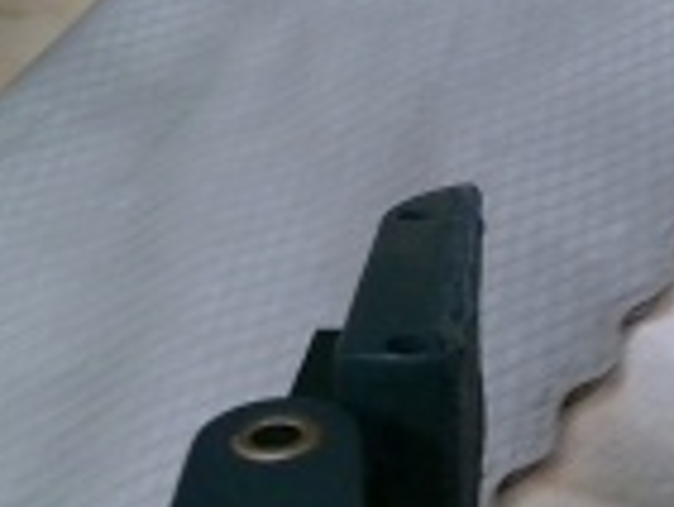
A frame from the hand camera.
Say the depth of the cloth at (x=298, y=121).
0.179 meters
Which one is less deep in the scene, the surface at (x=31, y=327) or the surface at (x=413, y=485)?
the surface at (x=413, y=485)
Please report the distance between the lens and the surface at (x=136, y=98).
0.195 meters
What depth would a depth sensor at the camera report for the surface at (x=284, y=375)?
0.154 meters
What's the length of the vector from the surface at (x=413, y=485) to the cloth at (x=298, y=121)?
0.112 meters
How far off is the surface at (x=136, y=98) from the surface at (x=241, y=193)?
0.034 meters
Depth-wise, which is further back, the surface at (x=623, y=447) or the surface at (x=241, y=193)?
the surface at (x=241, y=193)
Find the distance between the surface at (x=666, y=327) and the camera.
0.135 meters
